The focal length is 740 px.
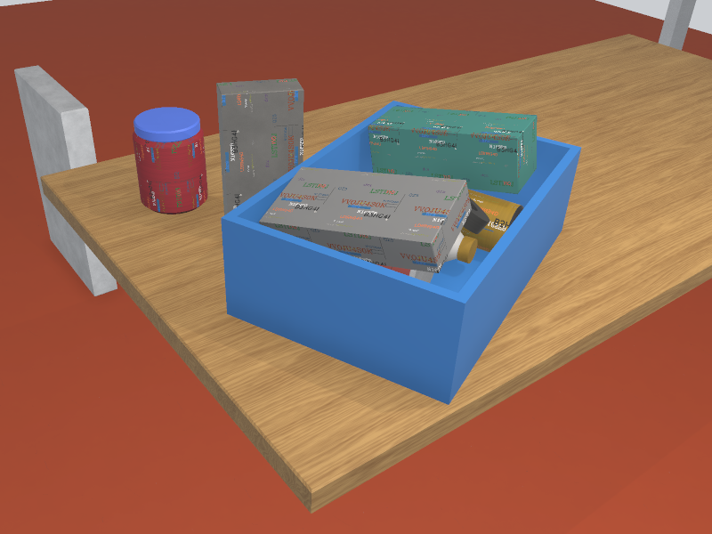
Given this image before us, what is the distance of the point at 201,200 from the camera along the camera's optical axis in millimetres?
977

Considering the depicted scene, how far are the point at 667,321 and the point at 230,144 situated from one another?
5.945 ft

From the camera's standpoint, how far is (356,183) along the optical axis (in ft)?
2.509

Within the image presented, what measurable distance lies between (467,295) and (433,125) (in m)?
0.317

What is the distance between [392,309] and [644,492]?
130.3 centimetres

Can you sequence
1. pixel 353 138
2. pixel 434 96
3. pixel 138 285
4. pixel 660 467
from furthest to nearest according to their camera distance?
pixel 660 467, pixel 434 96, pixel 353 138, pixel 138 285

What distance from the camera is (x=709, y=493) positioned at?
171.8 centimetres

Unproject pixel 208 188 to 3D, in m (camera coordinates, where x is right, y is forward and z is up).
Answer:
(-0.205, 1.031, 0.110)

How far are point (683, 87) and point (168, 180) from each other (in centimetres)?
106.0

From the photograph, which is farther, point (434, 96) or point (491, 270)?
point (434, 96)

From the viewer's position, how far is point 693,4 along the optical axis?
236.1 cm

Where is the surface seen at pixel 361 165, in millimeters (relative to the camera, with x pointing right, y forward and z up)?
(7, 961, 131)

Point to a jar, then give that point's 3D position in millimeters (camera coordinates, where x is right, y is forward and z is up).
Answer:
[170, 160], at (-230, 919, 132)

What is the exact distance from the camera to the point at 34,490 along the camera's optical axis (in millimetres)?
1634

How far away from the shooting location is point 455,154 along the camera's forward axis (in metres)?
0.877

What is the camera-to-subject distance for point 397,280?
65.9 cm

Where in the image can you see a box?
[457, 146]

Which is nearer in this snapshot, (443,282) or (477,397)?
(477,397)

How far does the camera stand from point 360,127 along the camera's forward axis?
931mm
